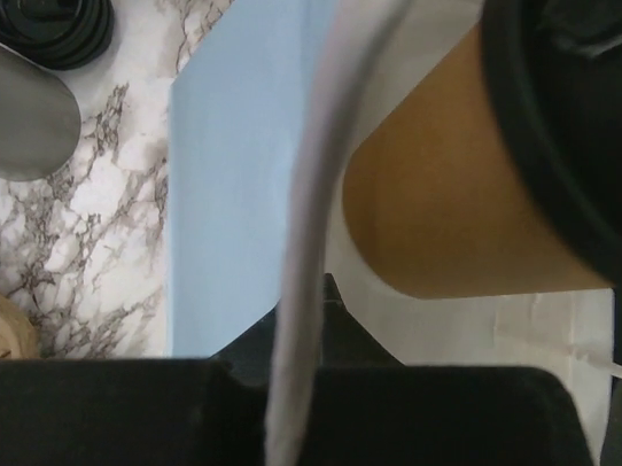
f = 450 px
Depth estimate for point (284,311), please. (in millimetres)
Maybe 108 mm.
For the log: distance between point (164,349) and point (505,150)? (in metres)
Around 0.396 m, point to point.
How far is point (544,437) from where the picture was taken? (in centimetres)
Maybe 3.0 cm.
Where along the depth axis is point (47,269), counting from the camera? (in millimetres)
Estimated at 422 mm.
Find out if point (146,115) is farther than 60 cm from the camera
no
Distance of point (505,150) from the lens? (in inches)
The depth is 3.4 in.
